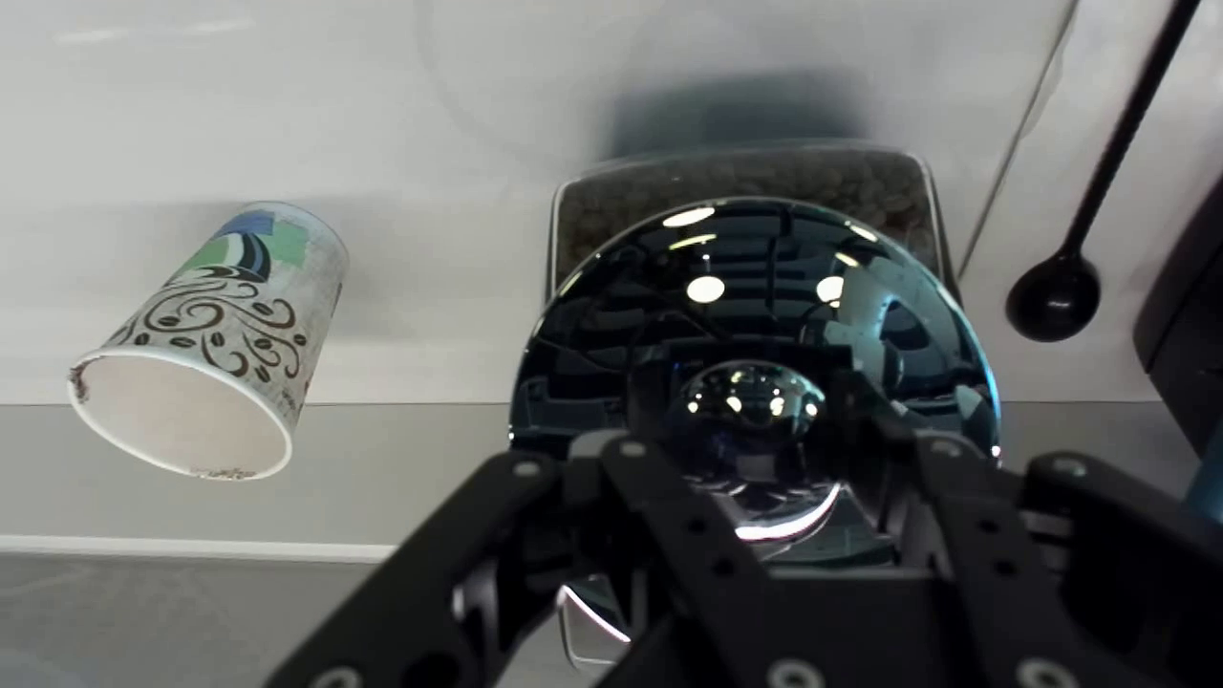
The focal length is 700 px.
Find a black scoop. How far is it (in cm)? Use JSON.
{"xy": [1060, 290], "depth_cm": 33.9}
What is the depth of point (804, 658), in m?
0.071
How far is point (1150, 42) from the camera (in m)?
0.257
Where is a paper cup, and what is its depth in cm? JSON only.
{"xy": [225, 324], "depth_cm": 28.6}
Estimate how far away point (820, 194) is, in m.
0.224
